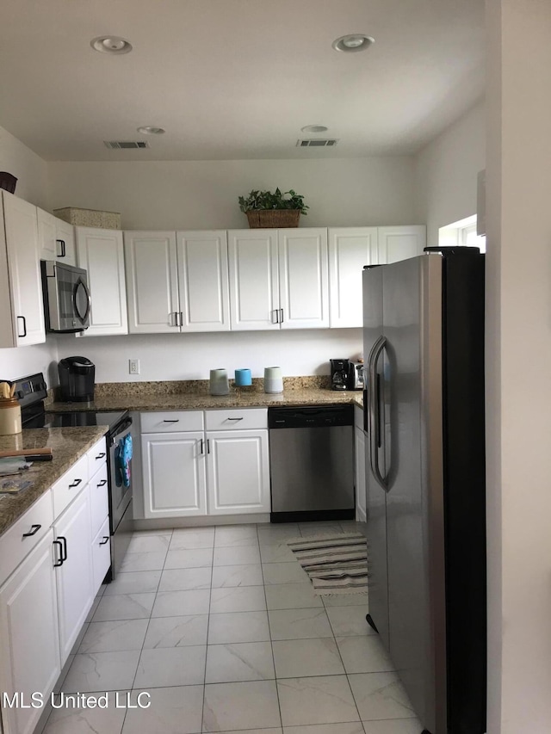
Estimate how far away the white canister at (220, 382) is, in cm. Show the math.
Edge pixels: (219, 368), (219, 396)
Actual size: about 20.8 cm
Size in pixels = 396 - 368 = 28 px
Focal length: about 570 px
Distance = focal length * actual size / size in pixels = 570 * 20.8 / 28 = 423.4 cm
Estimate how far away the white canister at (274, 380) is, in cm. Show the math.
Edge pixels: (273, 367), (273, 394)
Actual size: about 21.3 cm
Size in pixels = 394 - 367 = 27 px
Distance = focal length * actual size / size in pixels = 570 * 21.3 / 27 = 449.7 cm
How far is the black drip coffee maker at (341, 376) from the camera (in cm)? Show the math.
Edge pixels: (339, 358), (340, 390)
Actual size: about 25.0 cm
Size in pixels = sqrt((340 - 339)^2 + (390 - 358)^2) = 32 px
Distance = focal length * actual size / size in pixels = 570 * 25.0 / 32 = 445.3 cm
